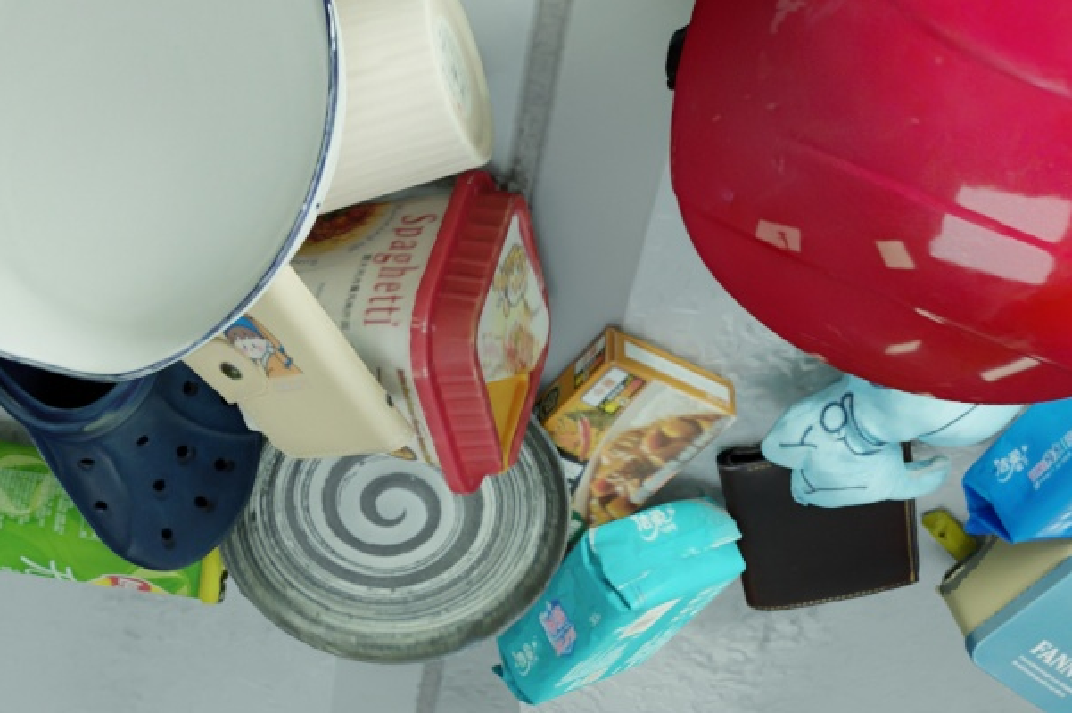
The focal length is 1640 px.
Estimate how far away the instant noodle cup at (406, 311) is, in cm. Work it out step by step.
Edges: (336, 211), (502, 472)
True span ≈ 13.6 cm
Span in the image = √((502 - 336)² + (472 - 211)²) = 309 px
Distance = focal length · true span / span in the image = 1640 · 13.6 / 309 = 72.2 cm
